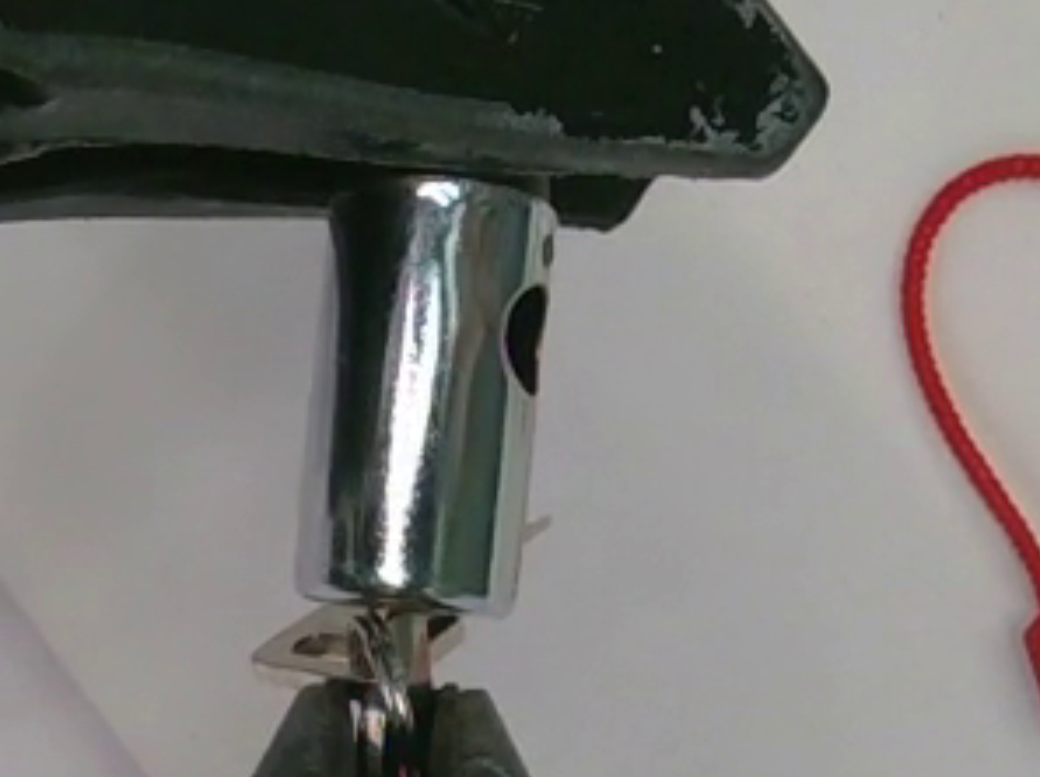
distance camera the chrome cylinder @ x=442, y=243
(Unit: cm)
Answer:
Approximately 13.7 centimetres.
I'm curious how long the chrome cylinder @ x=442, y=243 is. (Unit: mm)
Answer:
Approximately 40 millimetres.
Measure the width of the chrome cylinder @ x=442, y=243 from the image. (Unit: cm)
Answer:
Approximately 2.0 centimetres.
